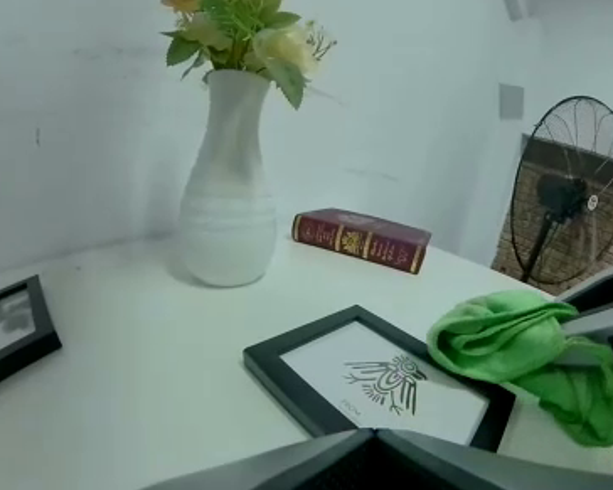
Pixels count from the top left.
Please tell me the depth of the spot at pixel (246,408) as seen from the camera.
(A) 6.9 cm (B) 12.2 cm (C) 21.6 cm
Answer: B
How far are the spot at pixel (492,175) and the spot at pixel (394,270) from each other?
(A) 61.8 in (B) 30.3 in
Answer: A
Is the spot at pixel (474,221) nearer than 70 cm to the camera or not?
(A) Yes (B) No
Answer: B
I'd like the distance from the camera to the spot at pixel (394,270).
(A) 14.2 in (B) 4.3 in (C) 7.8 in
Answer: A
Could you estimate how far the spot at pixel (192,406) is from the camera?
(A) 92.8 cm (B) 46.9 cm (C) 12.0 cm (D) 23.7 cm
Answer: C
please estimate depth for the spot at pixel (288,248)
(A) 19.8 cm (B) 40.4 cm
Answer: B
